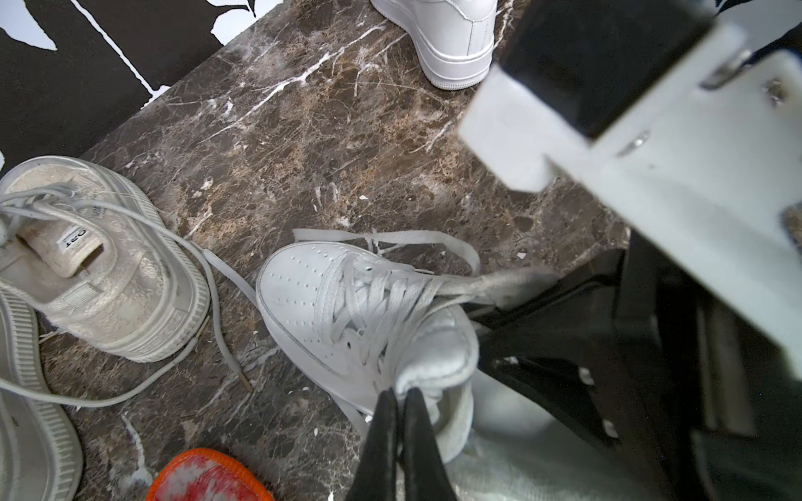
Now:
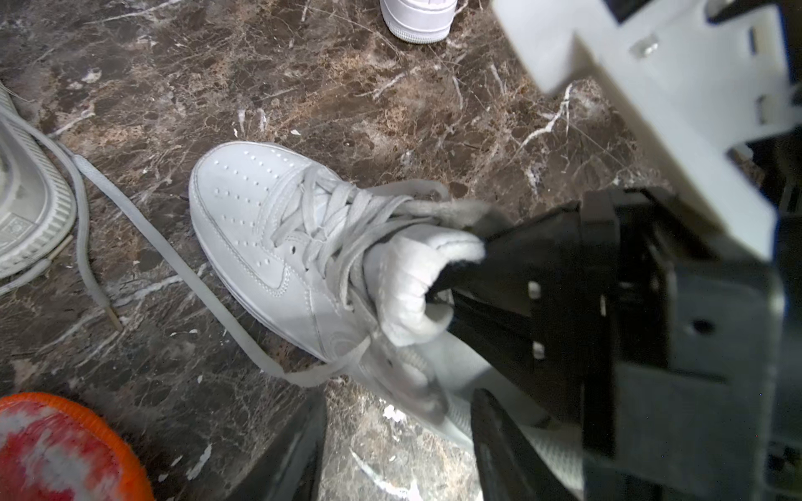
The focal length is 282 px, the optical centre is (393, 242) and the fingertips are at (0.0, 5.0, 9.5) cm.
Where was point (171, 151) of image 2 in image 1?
[268, 233]
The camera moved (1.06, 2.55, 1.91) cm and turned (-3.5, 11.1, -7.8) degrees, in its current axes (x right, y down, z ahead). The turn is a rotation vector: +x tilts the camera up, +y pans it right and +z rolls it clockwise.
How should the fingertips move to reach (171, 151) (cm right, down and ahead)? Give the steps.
Match in image 1: (268, 233)
Lens distortion: small, but non-square pixels can throw off triangulation
Depth by eye ≈ 23.1 cm
Right of the camera ≈ -18.3 cm
Down from the camera ≈ -7.0 cm
From the fingertips = (right, down, depth) - fingertips = (-18.3, -7.0, 23.1) - (0.0, 5.0, 9.5) = (-18.3, -12.0, 13.6) cm
Between the fingers? no
